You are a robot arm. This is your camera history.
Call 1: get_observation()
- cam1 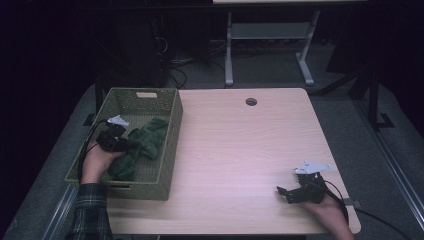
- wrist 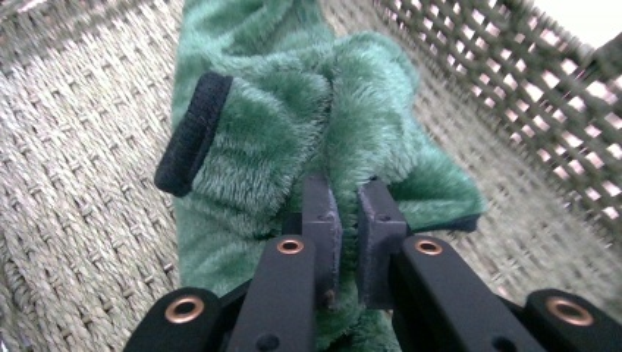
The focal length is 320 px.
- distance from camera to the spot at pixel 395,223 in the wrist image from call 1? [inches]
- That's 3.1 inches.
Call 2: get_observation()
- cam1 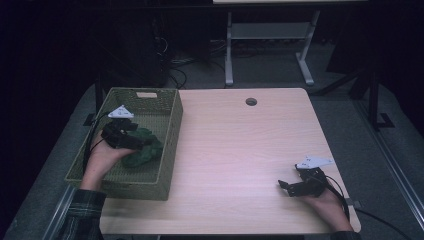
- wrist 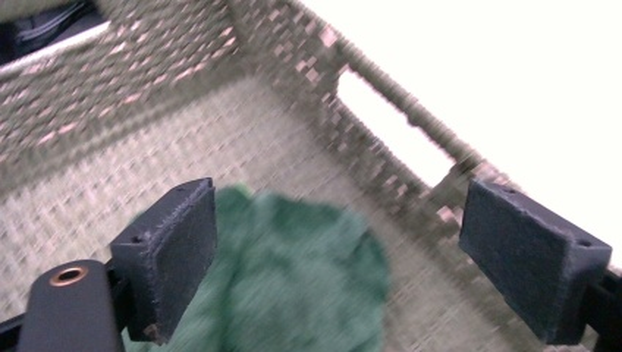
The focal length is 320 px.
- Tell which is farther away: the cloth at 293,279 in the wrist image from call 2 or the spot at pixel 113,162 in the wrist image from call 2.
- The spot at pixel 113,162 in the wrist image from call 2 sits farther back.
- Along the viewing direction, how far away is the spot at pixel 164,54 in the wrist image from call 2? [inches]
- It's roughly 10.6 inches from the lens.
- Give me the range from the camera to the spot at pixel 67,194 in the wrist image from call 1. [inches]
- I'd say 6.7 inches.
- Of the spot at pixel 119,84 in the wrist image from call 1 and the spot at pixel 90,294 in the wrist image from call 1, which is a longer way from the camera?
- It's the spot at pixel 119,84 in the wrist image from call 1.
